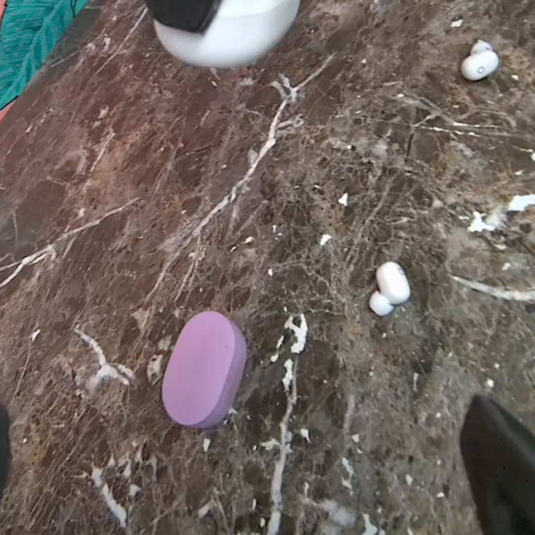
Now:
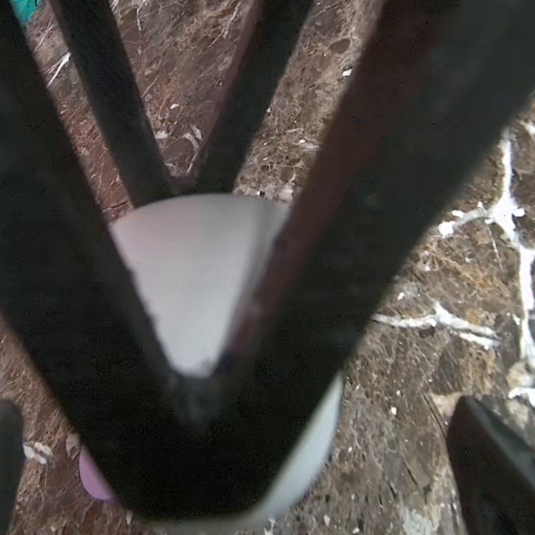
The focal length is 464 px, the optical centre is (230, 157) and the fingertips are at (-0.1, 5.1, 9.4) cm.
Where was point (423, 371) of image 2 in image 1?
[527, 347]
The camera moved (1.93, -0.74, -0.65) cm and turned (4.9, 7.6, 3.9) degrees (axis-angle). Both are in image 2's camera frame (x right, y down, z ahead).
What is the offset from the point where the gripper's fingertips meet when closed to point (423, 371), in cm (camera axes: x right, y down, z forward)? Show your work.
In image 1: (527, 347)
Lens distortion: small
Corrected for the turn = (527, 347) rotated by (-4.9, -7.6, -3.9) degrees = (468, 361)
Parallax in x = 468 − 423 = 45 px
Pixels from centre = 468 − 230 = 238 px
Depth = (focal length × move right − pixels from centre × move ahead) ÷ parallax = (464 × 1.93 − 238 × (-0.65)) ÷ 45 = (895.52 − (-154.7)) ÷ 45 = 1050.22 ÷ 45 = 23.3 cm
Right of the camera ≈ 9.7 cm
Down from the camera ≈ 10.1 cm
From the fingertips = (right, down, depth) − fingertips = (9.7, 10.1, 23.3) − (-0.1, 5.1, 9.4) = (9.8, 5.0, 13.9) cm
Between the fingers? no
